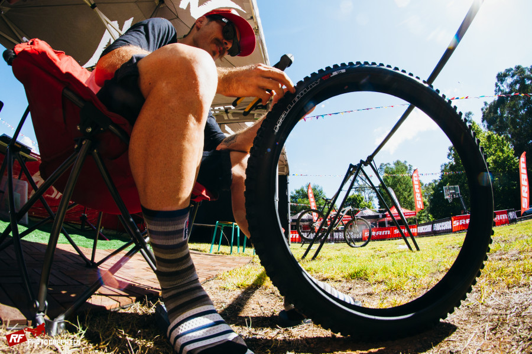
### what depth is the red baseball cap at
119.8cm.

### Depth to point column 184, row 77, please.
63.1cm.

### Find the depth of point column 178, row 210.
62.5cm.

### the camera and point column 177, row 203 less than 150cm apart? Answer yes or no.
Yes.

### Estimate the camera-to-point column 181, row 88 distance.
62.6cm.

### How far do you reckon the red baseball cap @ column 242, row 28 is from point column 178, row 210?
90.4cm.

